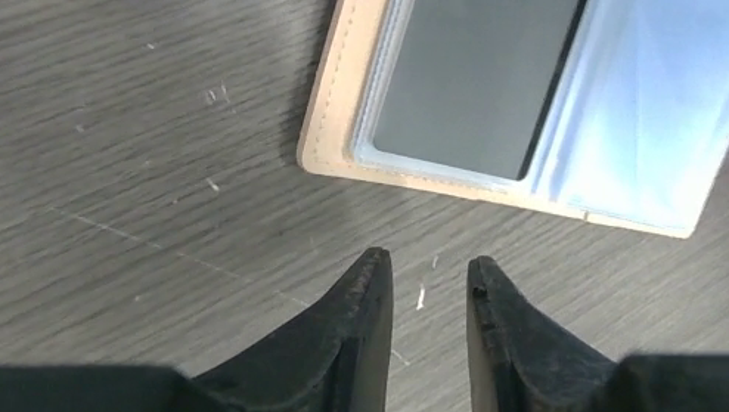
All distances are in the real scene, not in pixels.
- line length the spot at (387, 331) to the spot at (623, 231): 12.4 centimeters
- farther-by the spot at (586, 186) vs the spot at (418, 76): 3.2 centimeters
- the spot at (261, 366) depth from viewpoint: 8.1 centimeters
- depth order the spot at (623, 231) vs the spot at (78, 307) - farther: the spot at (623, 231)
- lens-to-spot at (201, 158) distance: 15.7 centimeters
